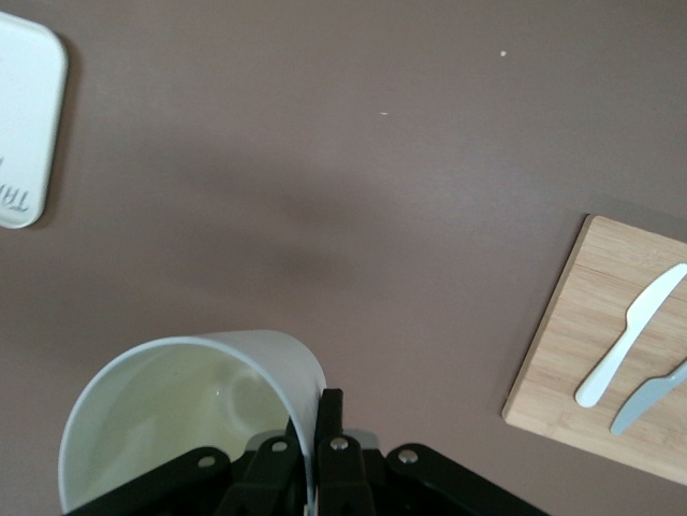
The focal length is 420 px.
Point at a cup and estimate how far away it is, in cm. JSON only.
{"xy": [175, 395], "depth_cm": 18.1}
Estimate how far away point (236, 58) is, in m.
0.423
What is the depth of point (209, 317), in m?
0.474
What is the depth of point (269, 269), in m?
0.457
